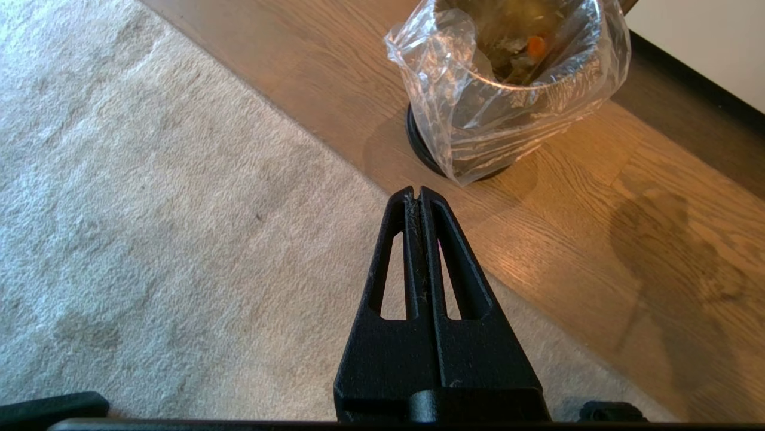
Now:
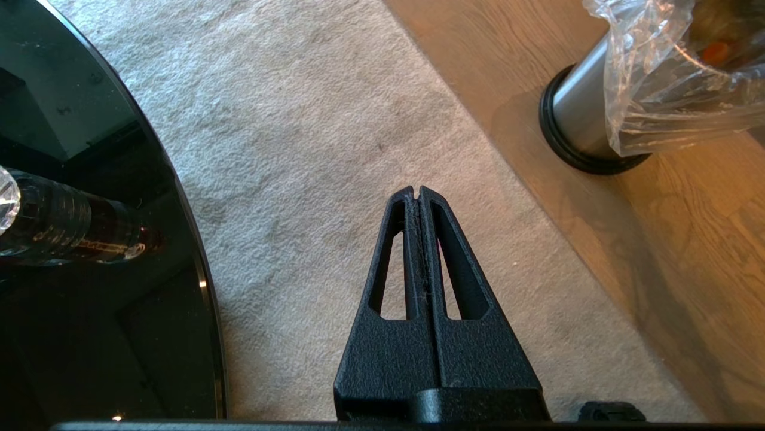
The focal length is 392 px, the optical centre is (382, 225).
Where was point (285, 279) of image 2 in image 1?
[198, 383]
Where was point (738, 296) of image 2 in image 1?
[639, 259]
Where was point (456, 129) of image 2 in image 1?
[330, 176]
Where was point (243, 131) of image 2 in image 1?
[116, 242]
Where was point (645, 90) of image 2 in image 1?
[461, 117]
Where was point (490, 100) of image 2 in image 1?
[357, 137]
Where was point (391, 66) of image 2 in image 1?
[249, 131]
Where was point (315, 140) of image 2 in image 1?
[193, 230]
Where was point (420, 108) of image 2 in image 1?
[289, 166]
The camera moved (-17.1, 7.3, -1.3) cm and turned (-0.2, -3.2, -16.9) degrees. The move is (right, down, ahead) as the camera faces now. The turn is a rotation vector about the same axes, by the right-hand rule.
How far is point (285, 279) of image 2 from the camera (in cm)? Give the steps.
In image 1: (198, 383)
Lens distortion: small
Corrected for the turn = (198, 383) rotated by (0.2, 3.2, 16.9) degrees = (188, 322)
Shift in x = 188 − 285 = -97 px
Pixels from centre = 188 − 382 = -194 px
Depth = (focal length × move right − pixels from centre × move ahead) ÷ shift = (392 × (-17.1) − (-194) × (-1.3)) ÷ (-97) = (-6703.2 − 252.2) ÷ (-97) = -6955.4 ÷ (-97) = 71.7 cm
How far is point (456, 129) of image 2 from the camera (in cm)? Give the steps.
In image 1: (330, 176)
Lens distortion: small
Corrected for the turn = (330, 176) rotated by (0.2, 3.2, 16.9) degrees = (368, 165)
Shift in x = 368 − 456 = -88 px
Pixels from centre = 368 − 382 = -14 px
Depth = (focal length × move right − pixels from centre × move ahead) ÷ shift = (392 × (-17.1) − (-14) × (-1.3)) ÷ (-88) = (-6703.2 − 18.2) ÷ (-88) = -6721.4 ÷ (-88) = 76.4 cm
